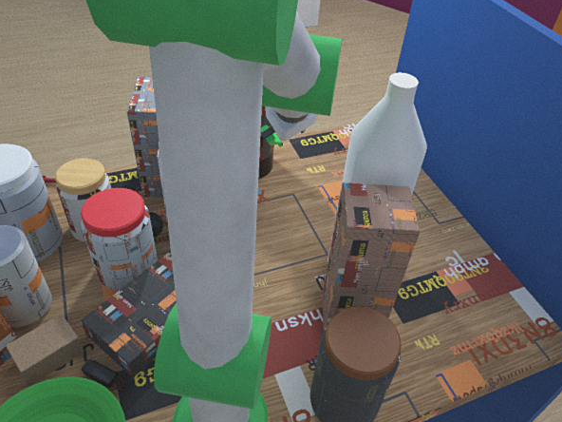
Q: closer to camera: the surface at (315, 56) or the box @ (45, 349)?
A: The surface at (315, 56)
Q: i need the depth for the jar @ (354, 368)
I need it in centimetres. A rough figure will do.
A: Around 47 cm
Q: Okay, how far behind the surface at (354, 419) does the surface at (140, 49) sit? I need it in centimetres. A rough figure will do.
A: Around 198 cm
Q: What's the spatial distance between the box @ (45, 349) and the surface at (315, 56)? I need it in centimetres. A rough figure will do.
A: Around 44 cm
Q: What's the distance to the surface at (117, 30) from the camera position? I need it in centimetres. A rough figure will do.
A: Around 22 cm
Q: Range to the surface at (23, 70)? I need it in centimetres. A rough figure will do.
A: Around 231 cm
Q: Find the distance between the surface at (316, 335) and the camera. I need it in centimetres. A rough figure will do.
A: Around 65 cm
